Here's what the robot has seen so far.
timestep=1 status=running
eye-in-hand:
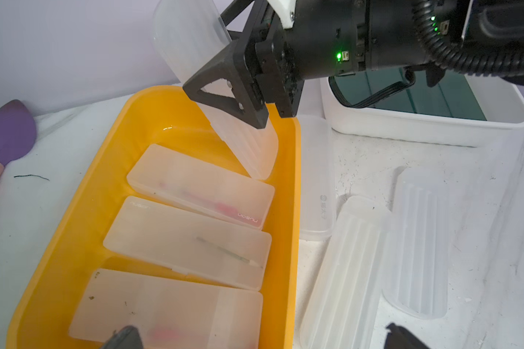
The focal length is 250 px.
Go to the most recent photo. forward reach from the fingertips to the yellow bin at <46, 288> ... 11.1 centimeters.
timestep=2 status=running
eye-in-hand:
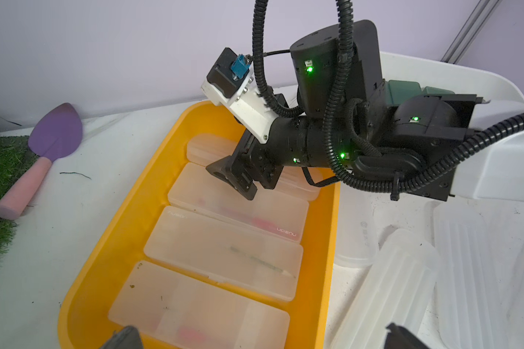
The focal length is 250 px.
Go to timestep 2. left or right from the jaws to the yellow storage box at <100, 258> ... Left.
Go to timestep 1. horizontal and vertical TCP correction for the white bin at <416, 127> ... 24.7 centimeters right, 0.5 centimeters up.
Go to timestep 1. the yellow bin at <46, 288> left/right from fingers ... 20.9 centimeters left.
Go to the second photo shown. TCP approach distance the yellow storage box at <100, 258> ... 14.4 centimeters.
